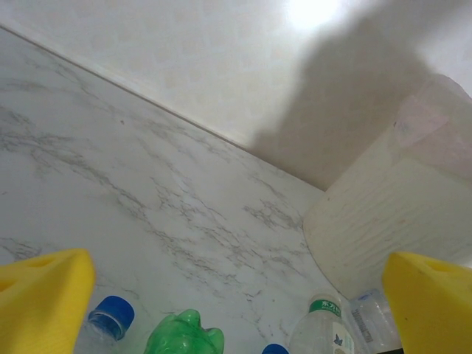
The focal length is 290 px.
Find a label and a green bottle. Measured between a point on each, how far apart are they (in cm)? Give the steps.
Label: pixel (325, 305), depth ≈ 35.5 cm
Green bottle: pixel (179, 335), depth ≈ 22.4 cm
Gap in the image plane ≈ 16.0 cm
Depth gap = 35.5 − 22.4 = 13.1 cm
Distance = √(gap in the image plane² + depth gap²) = √(16.0² + 13.1²) = 20.7 cm
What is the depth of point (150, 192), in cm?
37.5
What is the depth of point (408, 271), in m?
0.083
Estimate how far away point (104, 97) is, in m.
0.455
